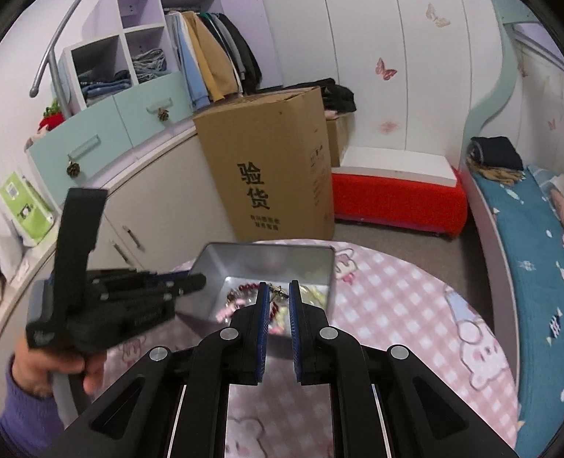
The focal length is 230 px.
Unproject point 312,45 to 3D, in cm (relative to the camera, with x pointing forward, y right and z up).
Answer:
(98.8, 18.4, 106.5)

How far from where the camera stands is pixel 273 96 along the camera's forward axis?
73.8cm

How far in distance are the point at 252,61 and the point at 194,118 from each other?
614mm

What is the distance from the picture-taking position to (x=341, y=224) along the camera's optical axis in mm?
1387

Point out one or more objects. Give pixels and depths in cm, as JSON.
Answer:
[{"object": "tin", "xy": [244, 264], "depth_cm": 26.4}, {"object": "small gold-toned earring", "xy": [277, 293], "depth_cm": 25.5}]

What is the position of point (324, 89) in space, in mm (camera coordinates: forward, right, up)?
(924, 207, 666)

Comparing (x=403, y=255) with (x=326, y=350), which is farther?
(x=403, y=255)

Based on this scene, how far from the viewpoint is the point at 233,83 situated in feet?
3.06

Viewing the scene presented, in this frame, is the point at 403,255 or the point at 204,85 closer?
the point at 204,85

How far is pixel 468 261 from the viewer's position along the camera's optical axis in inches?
37.37

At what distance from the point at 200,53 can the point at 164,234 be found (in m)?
0.83

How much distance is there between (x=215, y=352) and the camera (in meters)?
0.07

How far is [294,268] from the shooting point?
0.823 feet

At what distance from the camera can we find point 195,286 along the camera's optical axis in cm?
20.8

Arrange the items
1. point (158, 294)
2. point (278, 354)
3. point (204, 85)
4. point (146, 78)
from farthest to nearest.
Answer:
point (204, 85) > point (146, 78) > point (278, 354) > point (158, 294)

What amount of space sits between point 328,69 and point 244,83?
491 mm

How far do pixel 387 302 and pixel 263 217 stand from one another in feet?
2.73

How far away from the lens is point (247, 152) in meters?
0.81
